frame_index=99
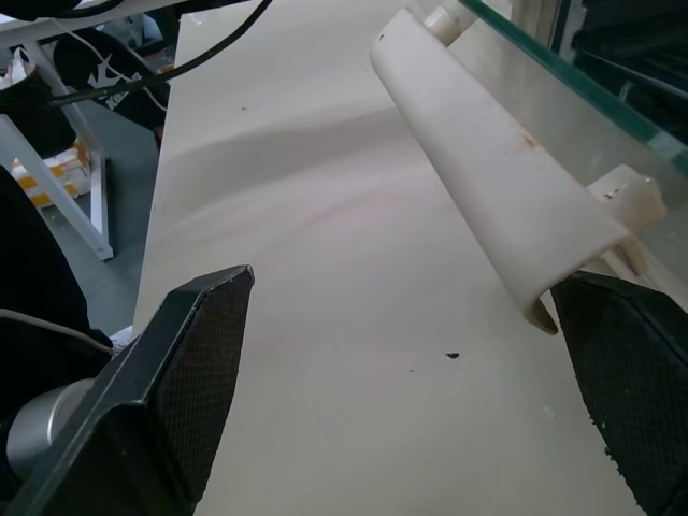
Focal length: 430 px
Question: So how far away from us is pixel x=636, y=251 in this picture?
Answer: Estimated at 8.2 centimeters.

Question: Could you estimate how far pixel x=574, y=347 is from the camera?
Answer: Maybe 8.8 centimeters.

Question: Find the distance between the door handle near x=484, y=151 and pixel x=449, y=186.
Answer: I get 1.7 centimeters.

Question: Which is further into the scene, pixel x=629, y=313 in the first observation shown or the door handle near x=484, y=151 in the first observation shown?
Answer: It's the door handle near x=484, y=151 in the first observation shown.

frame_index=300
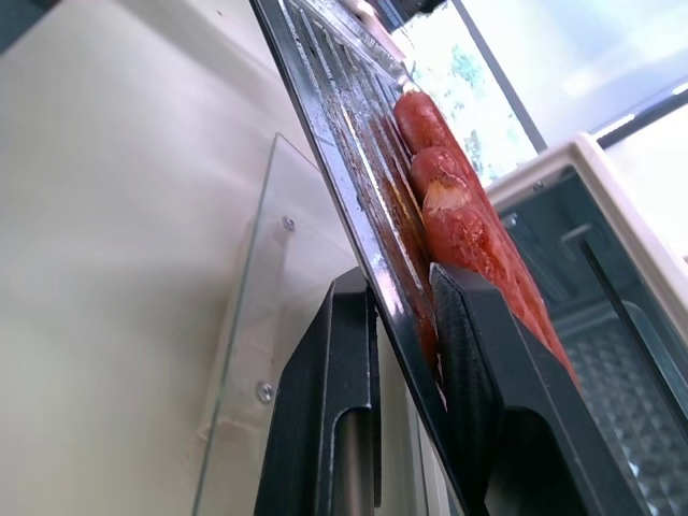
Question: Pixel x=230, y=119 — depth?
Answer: Somewhere near 34.6 centimeters.

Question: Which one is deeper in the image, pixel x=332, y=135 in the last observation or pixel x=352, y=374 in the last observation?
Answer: I think pixel x=332, y=135 in the last observation.

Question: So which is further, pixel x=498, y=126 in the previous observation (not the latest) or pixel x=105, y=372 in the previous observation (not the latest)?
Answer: The more distant is pixel x=498, y=126 in the previous observation (not the latest).

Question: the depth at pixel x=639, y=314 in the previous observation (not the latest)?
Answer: It's roughly 7.0 centimeters from the lens.

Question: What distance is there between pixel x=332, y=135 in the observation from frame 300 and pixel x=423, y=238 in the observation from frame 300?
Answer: Roughly 3.9 centimeters.

